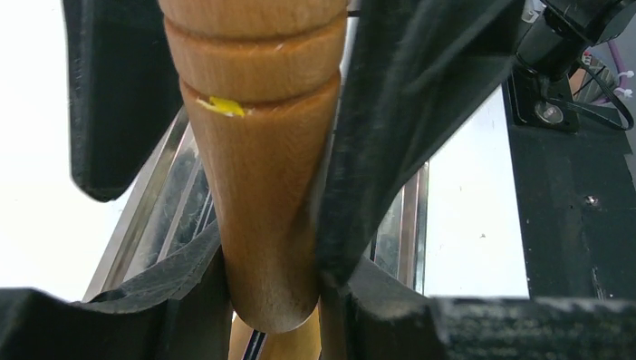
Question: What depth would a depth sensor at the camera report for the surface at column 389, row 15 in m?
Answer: 0.062

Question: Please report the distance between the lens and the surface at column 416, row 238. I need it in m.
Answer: 0.360

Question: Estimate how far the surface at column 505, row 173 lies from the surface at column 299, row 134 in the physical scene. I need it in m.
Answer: 0.389

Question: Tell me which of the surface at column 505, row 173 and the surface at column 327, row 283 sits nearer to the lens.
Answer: surface at column 327, row 283

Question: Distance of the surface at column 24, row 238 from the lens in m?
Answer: 0.308

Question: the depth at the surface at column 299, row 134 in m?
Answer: 0.072

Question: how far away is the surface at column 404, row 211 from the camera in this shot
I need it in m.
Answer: 0.371

